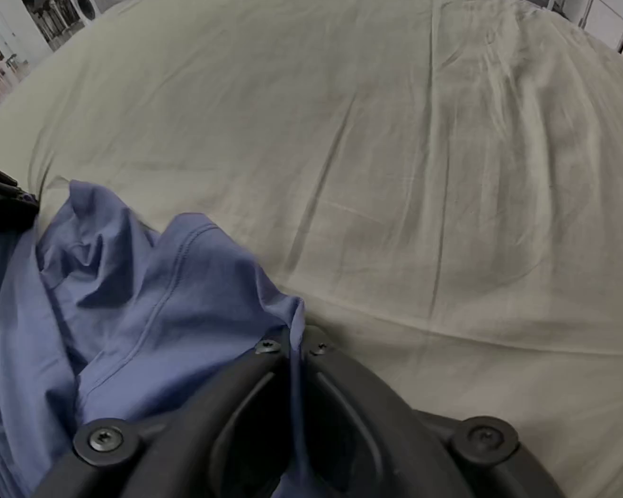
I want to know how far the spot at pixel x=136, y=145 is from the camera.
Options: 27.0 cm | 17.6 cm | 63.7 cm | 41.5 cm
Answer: 17.6 cm
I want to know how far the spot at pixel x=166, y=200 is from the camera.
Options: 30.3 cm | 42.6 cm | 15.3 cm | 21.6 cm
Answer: 15.3 cm
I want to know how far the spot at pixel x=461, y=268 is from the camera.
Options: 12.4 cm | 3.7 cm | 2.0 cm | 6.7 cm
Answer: 12.4 cm
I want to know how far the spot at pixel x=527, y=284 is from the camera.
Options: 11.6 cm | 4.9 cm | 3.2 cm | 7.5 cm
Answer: 11.6 cm
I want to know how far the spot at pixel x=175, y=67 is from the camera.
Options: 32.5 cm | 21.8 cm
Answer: 21.8 cm
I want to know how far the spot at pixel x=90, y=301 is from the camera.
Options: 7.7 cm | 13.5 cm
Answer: 13.5 cm
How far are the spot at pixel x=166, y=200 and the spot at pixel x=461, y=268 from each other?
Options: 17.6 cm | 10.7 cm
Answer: 17.6 cm
